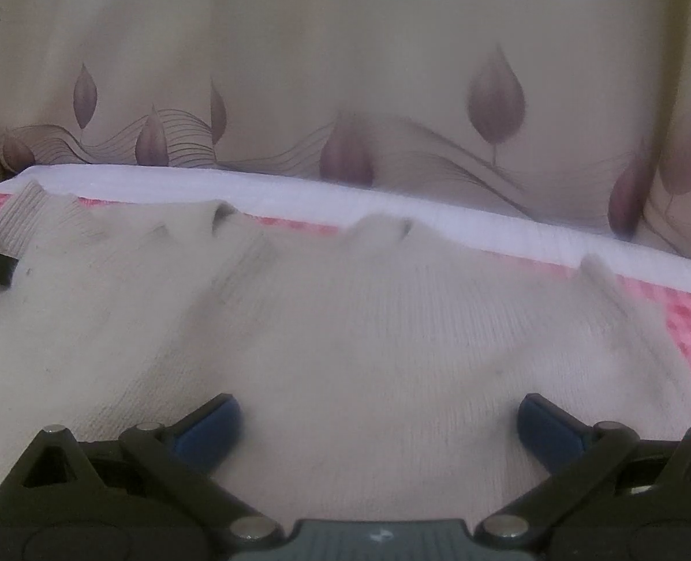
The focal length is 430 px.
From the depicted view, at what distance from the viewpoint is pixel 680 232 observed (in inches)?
11.78

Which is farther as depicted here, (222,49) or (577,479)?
(222,49)

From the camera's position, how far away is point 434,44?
33.0 centimetres

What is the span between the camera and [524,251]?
0.989 ft

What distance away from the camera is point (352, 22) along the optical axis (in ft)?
1.109

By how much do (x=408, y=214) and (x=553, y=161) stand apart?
143mm

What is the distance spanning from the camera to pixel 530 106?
0.328m

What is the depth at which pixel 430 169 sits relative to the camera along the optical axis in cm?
38.6

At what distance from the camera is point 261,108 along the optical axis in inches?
15.57

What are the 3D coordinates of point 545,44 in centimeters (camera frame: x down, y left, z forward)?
(-20.6, -16.5, 29.7)

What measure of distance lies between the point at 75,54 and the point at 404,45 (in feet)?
1.414

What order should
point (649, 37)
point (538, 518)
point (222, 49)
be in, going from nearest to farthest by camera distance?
point (538, 518), point (649, 37), point (222, 49)

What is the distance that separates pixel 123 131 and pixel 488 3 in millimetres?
439

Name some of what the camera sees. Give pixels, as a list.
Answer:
- sweater (385, 317)

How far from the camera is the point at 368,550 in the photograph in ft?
0.161

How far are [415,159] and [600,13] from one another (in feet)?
0.732

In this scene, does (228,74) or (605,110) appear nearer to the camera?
(605,110)

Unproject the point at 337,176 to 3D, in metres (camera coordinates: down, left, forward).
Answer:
(-0.103, 0.009, 0.416)
